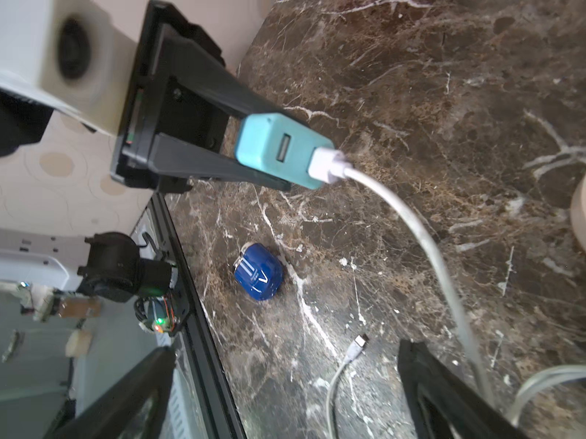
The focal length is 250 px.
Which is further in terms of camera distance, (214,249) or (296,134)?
(214,249)

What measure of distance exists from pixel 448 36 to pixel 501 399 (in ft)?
1.026

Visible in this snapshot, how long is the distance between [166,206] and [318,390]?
0.527 metres

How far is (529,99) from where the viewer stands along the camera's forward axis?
206 mm

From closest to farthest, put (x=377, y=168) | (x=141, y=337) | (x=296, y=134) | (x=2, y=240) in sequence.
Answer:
1. (x=296, y=134)
2. (x=377, y=168)
3. (x=2, y=240)
4. (x=141, y=337)

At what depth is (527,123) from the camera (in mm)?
202

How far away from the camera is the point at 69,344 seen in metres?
0.652

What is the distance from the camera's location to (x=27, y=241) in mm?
315

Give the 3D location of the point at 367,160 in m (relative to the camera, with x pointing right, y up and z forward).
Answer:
(0.085, 0.064, 0.285)

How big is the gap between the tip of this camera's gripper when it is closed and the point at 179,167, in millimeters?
109

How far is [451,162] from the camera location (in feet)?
0.753

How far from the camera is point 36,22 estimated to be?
69 millimetres

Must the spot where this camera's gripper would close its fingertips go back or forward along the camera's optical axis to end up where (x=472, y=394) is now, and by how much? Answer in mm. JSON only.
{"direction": "back", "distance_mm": 25}

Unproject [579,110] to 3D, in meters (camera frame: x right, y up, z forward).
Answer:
(0.211, 0.075, 0.185)

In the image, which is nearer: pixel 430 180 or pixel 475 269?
pixel 475 269

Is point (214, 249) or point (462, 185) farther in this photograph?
point (214, 249)

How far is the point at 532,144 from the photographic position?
0.197 meters

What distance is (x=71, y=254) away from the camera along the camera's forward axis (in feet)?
1.118

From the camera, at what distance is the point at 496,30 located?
237 mm

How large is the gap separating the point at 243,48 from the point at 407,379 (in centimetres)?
68.6

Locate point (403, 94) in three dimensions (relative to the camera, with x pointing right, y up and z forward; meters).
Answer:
(0.124, 0.131, 0.280)

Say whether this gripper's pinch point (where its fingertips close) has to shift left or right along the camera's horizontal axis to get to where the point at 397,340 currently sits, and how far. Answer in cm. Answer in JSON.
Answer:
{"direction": "right", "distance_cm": 9.2}

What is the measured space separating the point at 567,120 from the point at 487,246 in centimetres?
10.3

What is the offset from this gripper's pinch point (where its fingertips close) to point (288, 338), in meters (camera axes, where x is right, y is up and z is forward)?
(-0.004, -0.078, 0.190)

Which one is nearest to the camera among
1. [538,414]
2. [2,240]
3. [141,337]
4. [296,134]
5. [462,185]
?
[296,134]

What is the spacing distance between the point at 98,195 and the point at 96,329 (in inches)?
13.73

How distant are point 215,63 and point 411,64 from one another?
0.249m
